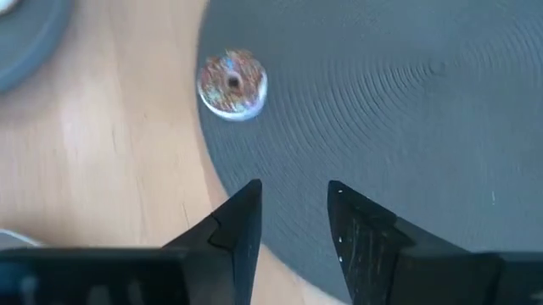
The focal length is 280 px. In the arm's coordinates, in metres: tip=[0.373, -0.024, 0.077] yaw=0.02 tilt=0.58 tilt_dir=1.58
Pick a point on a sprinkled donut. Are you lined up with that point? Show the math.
Sprinkled donut: at (232, 83)
Going straight down, the gripper lands at: (287, 206)
Offset right in the picture: about -0.039 m
Offset up in the picture: about 0.086 m
Picture right, in the arm's axes = (cos(yaw), sin(yaw)) = (cos(0.02), sin(0.02)) = (1.000, 0.020)
Picture up, in the arm's axes = (-sin(yaw), cos(yaw)) = (-0.020, 1.000)
Move = offset right * picture right + offset up * picture up = -0.039 * (1.000, 0.020) + 0.086 * (-0.020, 1.000) = (-0.041, 0.085) m
New position = tip + move = (0.373, -0.024) + (-0.041, 0.085) = (0.332, 0.061) m
Length of the move = sqrt((-0.041)^2 + 0.085^2) = 0.094 m
Lined up (within 0.02 m)? 0.094 >= 0.02, so no
